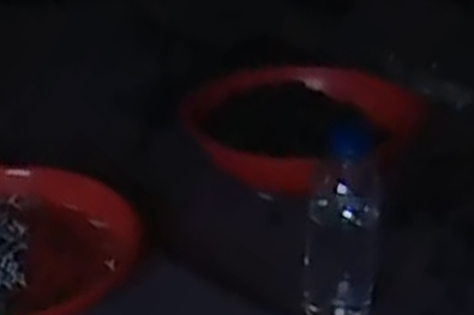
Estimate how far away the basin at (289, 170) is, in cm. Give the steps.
Opposite edges: (180, 117), (424, 117)
Real size: about 26.1 cm
Size in the image = 424 - 180 = 244 px
Focal length: about 920 px
Depth = focal length * real size / size in the image = 920 * 26.1 / 244 = 98.4 cm
